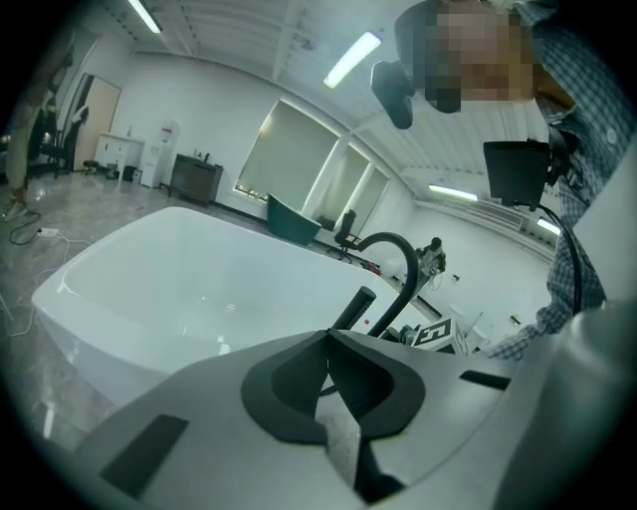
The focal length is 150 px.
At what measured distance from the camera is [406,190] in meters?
4.518

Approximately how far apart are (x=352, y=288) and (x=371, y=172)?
391.9 centimetres

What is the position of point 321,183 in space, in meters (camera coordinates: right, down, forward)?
(-0.003, -1.812, 3.649)

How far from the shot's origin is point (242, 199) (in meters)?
3.137

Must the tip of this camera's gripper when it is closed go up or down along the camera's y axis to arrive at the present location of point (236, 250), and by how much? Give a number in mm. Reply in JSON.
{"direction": "up", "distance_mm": 75}

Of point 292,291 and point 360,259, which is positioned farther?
point 360,259

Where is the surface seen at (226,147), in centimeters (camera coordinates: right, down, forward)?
(-206.4, -229.9, 252.2)

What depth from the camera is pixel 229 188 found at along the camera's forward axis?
2928mm

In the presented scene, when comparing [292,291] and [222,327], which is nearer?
[222,327]

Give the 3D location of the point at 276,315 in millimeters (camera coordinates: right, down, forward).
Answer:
(-309, 412, 949)

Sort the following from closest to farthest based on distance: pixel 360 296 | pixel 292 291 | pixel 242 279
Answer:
pixel 360 296, pixel 242 279, pixel 292 291

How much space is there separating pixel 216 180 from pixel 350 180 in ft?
10.758

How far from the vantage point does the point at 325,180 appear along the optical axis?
3.644 m

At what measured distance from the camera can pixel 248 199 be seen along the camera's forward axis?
3.189 metres

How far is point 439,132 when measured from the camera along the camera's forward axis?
5.980 ft

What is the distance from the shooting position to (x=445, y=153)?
2213 millimetres

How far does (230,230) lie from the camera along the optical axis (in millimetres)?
755

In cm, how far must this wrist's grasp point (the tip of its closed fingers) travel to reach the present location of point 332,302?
112.3

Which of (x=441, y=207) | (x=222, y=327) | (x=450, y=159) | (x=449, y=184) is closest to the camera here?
(x=222, y=327)

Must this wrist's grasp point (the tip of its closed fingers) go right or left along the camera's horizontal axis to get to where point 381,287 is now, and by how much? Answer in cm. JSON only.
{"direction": "right", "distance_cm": 53.1}

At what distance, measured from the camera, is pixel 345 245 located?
3840mm

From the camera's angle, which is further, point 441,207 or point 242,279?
point 441,207

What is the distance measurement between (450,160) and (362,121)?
2120mm

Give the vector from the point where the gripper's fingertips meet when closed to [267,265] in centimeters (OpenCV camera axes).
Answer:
(-34.5, 1.6, 78.1)

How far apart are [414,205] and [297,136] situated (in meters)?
4.481

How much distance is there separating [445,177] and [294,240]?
12.365 feet

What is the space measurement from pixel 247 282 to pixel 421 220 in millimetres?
5578
